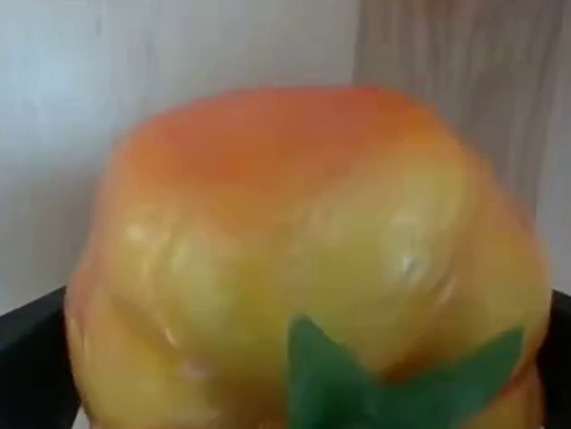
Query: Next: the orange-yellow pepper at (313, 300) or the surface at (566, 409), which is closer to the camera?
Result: The orange-yellow pepper at (313, 300)
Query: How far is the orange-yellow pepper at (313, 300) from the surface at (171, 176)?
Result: 24 millimeters
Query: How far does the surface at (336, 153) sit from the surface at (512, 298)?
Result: 32 millimeters
